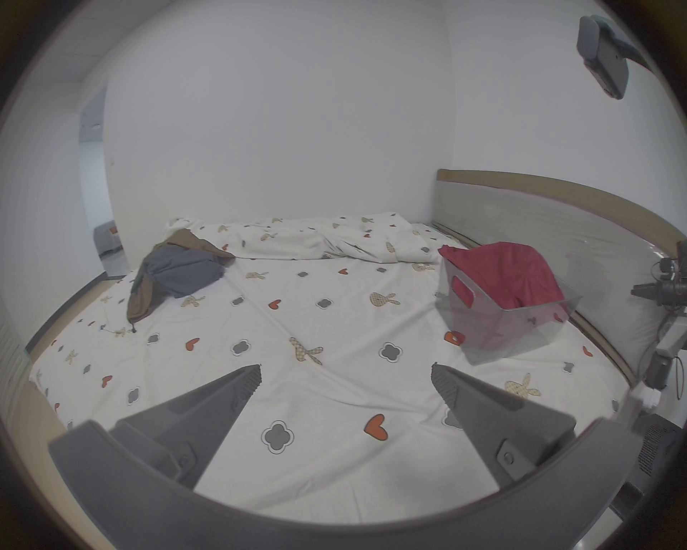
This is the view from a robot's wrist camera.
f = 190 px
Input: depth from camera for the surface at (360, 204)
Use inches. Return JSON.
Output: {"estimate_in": 47.7}
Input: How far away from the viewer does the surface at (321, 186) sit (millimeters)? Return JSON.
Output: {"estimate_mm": 1140}
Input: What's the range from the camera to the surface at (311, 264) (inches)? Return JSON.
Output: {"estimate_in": 28.5}
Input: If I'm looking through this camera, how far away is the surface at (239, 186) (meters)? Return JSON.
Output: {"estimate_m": 1.081}
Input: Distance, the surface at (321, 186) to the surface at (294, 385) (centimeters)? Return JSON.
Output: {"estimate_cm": 115.6}
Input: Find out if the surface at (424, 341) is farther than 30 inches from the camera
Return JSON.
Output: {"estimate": false}
